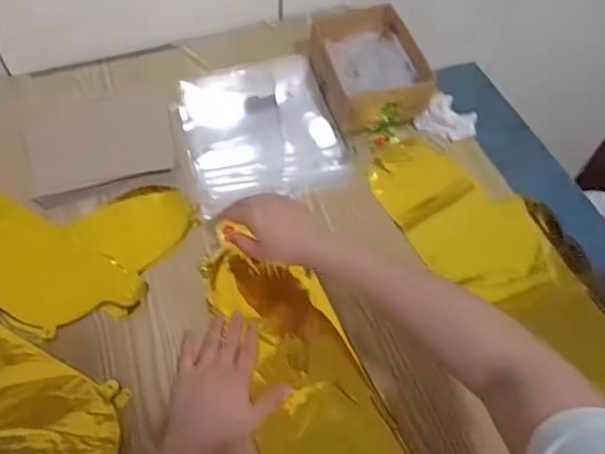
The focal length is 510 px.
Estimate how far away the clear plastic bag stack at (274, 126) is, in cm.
72.2
